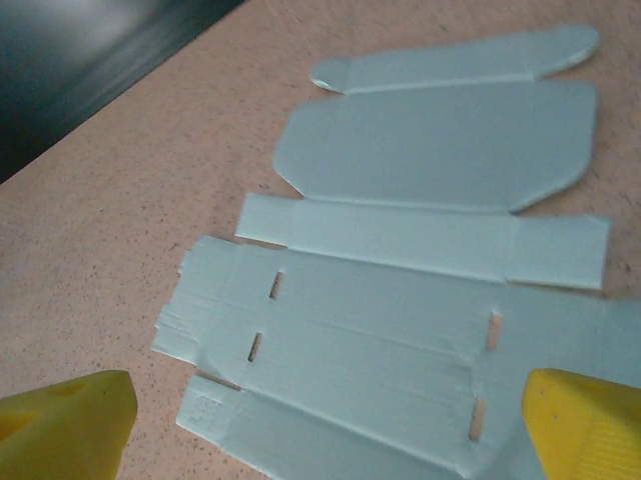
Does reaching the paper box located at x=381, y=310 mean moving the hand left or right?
Right

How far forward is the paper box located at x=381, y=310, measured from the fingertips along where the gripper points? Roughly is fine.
13cm

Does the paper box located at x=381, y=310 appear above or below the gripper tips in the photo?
Above

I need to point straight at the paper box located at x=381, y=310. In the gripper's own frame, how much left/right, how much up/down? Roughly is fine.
3cm right; 7cm down

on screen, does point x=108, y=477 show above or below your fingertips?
Below

